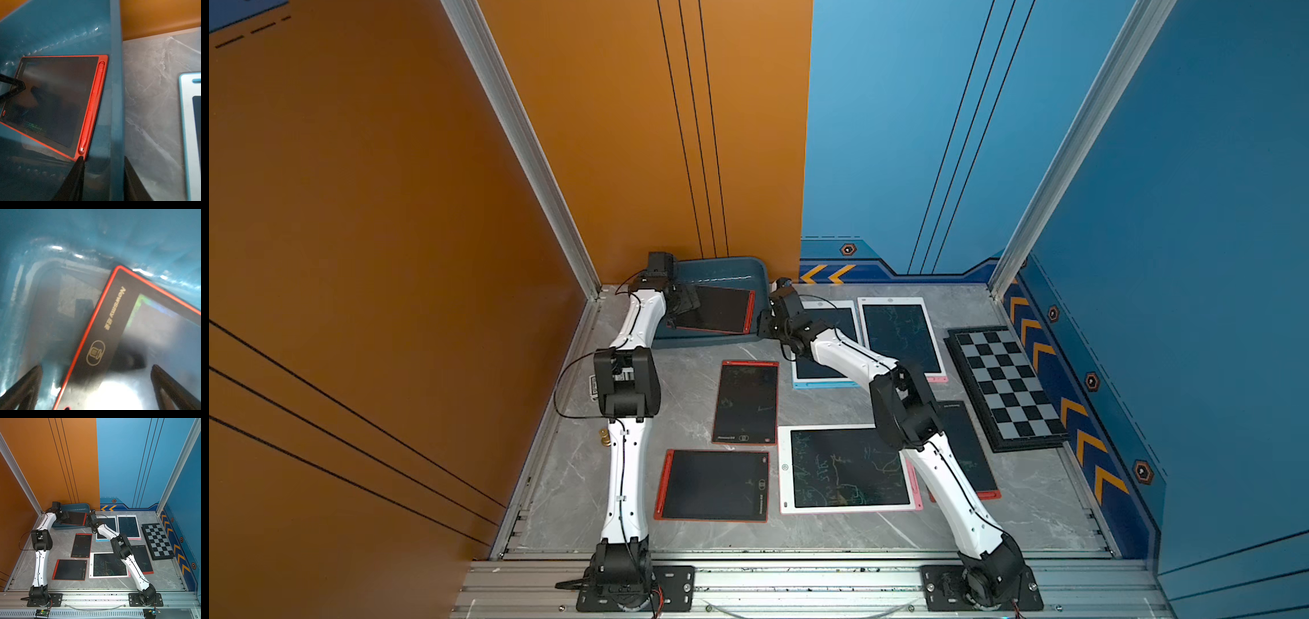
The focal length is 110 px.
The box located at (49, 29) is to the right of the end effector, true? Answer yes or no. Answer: No.
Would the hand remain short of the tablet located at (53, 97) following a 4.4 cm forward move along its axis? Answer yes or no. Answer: Yes.
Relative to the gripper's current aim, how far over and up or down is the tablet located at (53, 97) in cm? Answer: Left by 8.1 cm / up by 0.8 cm.
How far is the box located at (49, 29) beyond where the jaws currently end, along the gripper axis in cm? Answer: About 16.0 cm.
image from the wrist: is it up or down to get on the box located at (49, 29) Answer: Up.
